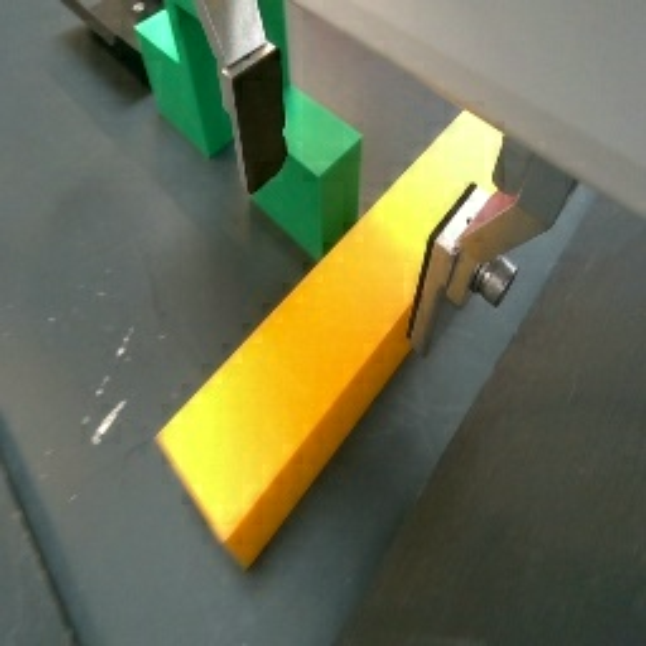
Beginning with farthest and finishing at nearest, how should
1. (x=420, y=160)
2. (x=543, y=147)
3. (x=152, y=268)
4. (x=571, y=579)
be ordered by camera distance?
1. (x=152, y=268)
2. (x=420, y=160)
3. (x=571, y=579)
4. (x=543, y=147)

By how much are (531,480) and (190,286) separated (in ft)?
0.548

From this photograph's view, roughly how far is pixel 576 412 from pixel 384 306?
69 millimetres

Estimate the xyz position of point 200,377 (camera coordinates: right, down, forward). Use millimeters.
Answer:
(-54, 19, 184)

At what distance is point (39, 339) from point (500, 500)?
0.703ft

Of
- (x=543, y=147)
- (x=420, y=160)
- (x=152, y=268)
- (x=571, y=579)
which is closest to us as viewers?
(x=543, y=147)

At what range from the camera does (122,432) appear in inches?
6.81

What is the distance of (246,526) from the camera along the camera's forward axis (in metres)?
0.124

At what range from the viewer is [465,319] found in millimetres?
192

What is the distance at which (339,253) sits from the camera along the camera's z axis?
0.165 meters

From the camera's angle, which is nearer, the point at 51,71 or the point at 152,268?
the point at 152,268

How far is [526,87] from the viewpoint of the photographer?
0.058 meters

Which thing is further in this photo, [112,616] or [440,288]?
[112,616]

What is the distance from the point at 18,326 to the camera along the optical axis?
7.91 inches

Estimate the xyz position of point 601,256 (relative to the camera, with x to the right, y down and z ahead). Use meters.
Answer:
(0.128, -0.022, 0.174)

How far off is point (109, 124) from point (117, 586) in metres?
0.232

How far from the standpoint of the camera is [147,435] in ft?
0.565

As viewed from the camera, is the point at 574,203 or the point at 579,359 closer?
the point at 579,359

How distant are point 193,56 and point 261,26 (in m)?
0.076

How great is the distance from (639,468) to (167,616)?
152mm

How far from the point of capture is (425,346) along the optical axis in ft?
0.476

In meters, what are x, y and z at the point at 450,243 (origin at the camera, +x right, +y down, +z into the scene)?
(0.037, -0.016, 0.108)

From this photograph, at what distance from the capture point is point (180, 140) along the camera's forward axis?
0.264 meters
